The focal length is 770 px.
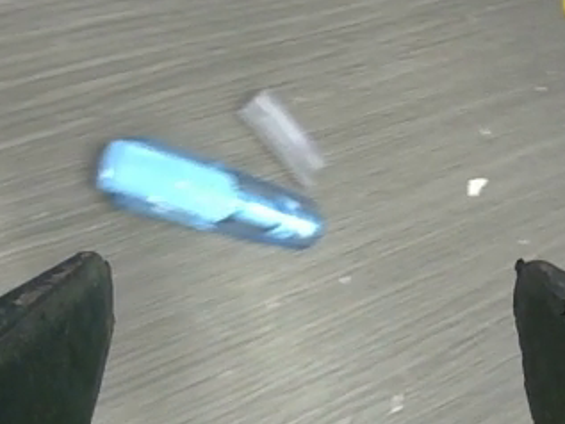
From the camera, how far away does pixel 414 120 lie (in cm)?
34.6

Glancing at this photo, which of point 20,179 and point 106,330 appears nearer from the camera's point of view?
point 106,330

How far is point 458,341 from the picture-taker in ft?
1.13

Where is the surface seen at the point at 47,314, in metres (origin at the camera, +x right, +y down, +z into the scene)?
(-0.035, 0.015, 0.117)

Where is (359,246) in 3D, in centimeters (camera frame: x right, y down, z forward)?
(3.3, 1.5, 32.8)

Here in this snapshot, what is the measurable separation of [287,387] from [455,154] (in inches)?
5.19

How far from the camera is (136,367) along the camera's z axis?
28.7cm

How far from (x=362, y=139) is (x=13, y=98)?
0.14 metres

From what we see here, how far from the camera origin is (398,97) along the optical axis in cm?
34.4

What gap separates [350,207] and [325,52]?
6.8cm

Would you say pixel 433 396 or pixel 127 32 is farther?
pixel 433 396

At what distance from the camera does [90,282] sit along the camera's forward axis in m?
0.14

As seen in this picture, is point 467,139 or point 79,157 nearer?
point 79,157

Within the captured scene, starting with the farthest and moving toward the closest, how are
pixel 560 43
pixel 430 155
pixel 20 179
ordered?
pixel 560 43
pixel 430 155
pixel 20 179

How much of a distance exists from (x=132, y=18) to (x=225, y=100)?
48 mm

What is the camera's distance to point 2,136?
0.904 feet

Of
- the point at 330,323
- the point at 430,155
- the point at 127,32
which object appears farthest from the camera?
the point at 430,155

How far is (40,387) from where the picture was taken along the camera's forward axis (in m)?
0.11

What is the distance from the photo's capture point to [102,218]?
0.29m

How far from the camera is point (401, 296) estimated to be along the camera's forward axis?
334 millimetres

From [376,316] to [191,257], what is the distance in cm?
8.5

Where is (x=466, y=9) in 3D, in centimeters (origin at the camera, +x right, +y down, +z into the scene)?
(8.9, -9.8, 36.5)
